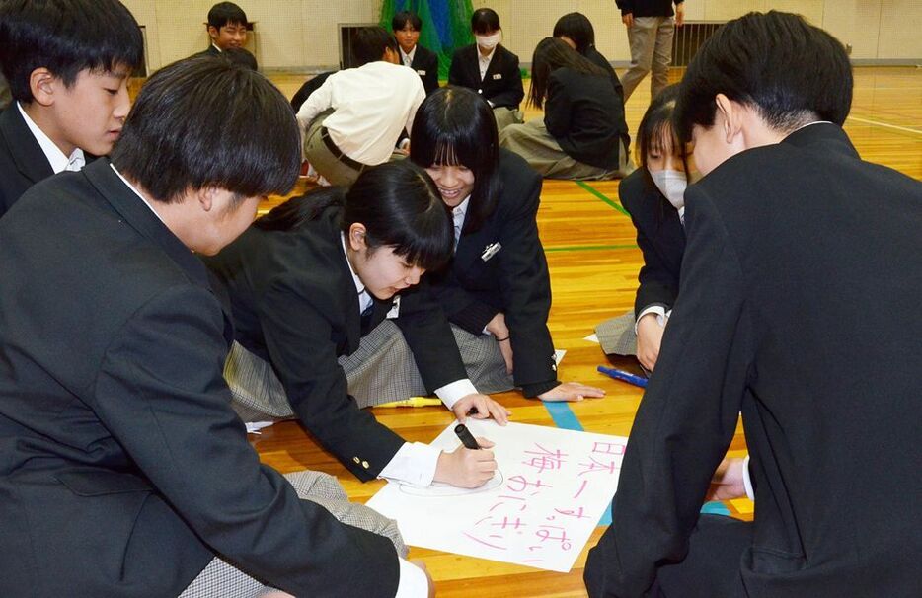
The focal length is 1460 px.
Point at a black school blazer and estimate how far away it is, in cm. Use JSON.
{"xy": [326, 329], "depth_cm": 307.9}
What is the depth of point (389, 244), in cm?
296.2
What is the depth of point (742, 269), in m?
2.089
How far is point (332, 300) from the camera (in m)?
3.079
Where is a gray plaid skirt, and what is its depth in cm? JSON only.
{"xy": [362, 373], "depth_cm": 333.9}
